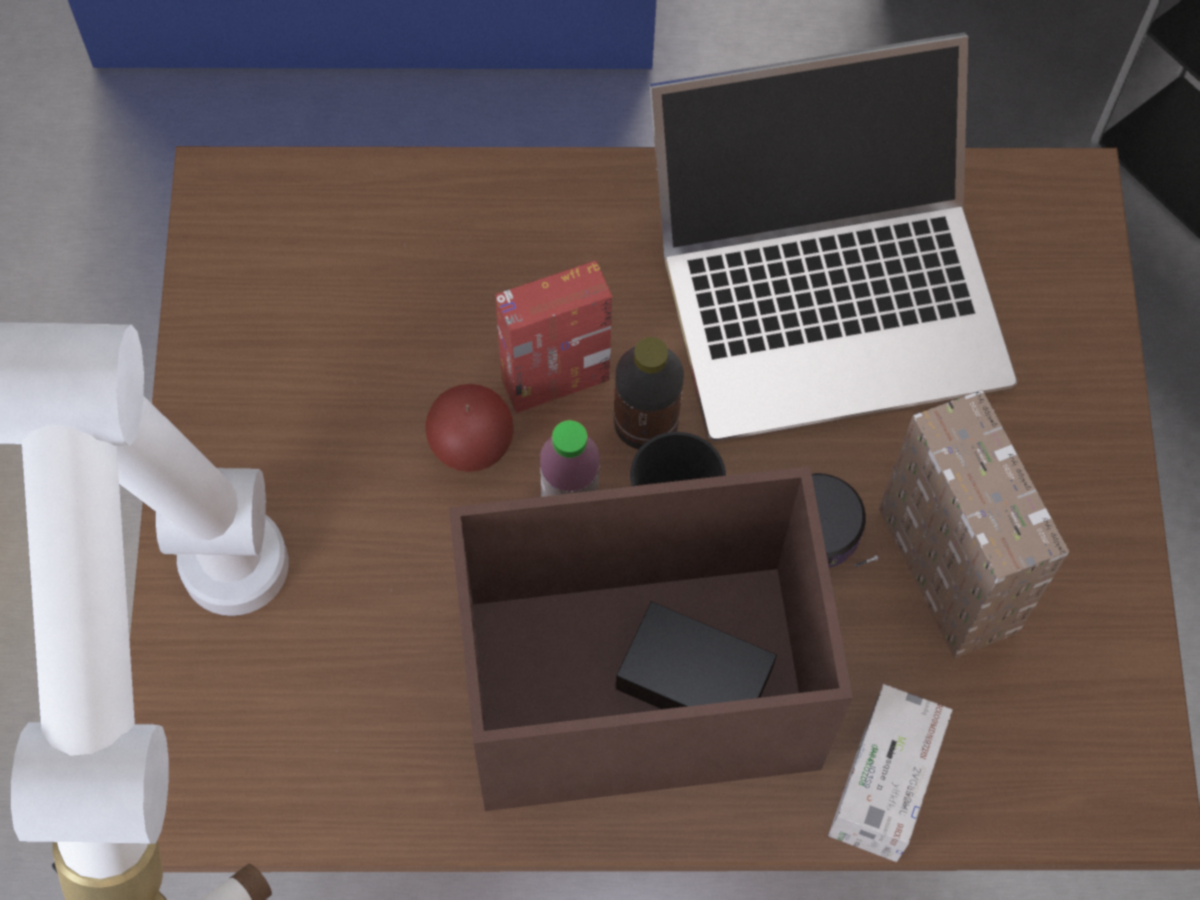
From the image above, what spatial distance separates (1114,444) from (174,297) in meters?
0.919

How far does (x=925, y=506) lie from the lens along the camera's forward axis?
1.762 meters

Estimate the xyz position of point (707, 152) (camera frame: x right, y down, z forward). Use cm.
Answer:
(10.2, -28.3, 193.0)

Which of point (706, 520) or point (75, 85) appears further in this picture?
point (75, 85)

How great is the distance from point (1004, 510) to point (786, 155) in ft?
1.504

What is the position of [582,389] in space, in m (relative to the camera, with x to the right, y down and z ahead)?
(-0.017, -0.058, 1.944)

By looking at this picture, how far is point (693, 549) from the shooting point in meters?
1.795

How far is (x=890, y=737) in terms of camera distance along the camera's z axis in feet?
5.695

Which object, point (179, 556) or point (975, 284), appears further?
point (975, 284)

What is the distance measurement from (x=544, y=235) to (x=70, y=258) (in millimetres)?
1267

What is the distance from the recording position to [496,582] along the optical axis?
180.8 centimetres

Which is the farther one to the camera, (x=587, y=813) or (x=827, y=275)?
(x=827, y=275)

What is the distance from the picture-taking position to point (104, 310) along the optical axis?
300.6 cm

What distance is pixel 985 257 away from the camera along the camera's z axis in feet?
6.594

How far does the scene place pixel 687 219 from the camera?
1970 millimetres

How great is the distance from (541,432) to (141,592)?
0.400m

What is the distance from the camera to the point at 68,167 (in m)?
3.105
